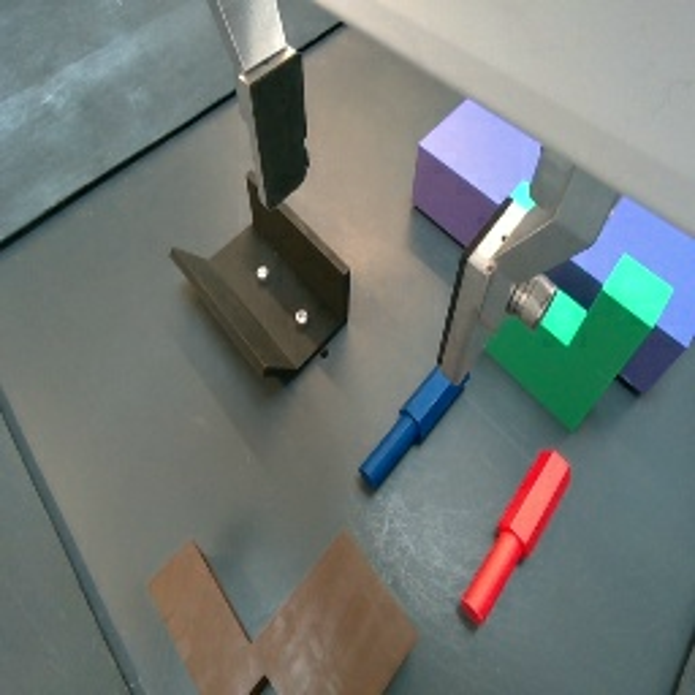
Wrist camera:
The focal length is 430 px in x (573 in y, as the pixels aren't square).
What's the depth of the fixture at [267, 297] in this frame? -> 35.7 centimetres
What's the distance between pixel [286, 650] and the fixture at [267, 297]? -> 20.5 centimetres
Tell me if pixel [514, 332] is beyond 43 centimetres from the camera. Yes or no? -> No
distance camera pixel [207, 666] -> 22.2 centimetres
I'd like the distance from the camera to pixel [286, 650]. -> 22.5 centimetres
